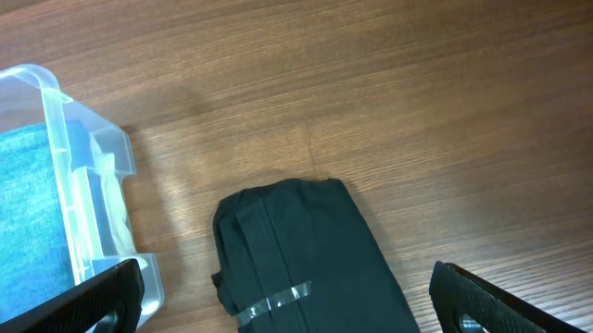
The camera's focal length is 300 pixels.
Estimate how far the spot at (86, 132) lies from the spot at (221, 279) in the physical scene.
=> About 21.1 cm
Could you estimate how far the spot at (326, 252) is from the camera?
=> About 31.7 cm
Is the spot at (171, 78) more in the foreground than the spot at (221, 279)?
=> No
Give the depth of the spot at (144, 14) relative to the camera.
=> About 41.7 cm
